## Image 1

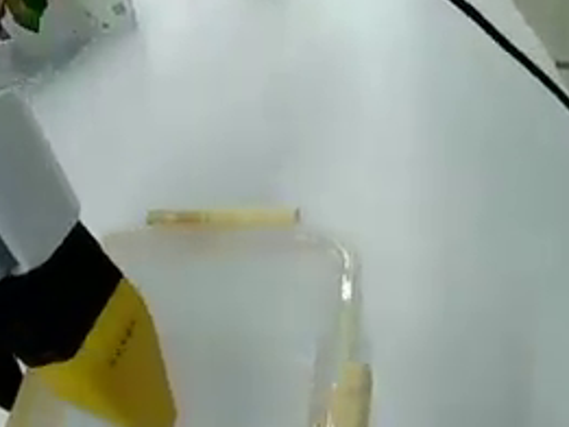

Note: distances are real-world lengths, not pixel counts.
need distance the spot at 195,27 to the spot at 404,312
40.9 centimeters.
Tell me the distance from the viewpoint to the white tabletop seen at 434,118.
30.4 centimeters.
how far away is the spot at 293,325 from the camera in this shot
21.8 centimeters.
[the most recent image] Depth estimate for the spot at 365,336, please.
20.8 centimeters.
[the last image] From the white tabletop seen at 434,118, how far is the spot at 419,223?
9.6 centimeters.
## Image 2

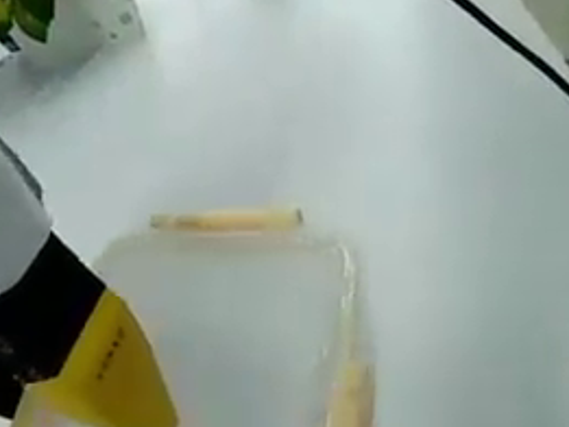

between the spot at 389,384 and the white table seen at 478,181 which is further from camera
The white table seen at 478,181.
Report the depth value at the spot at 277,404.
19.3 centimeters.
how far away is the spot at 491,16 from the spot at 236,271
35.1 centimeters.
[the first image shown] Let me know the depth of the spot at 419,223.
24.6 centimeters.
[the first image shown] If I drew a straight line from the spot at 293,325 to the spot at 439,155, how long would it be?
14.4 centimeters.
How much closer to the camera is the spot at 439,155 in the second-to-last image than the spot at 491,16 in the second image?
11.1 centimeters.
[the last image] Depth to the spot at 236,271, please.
24.9 centimeters.
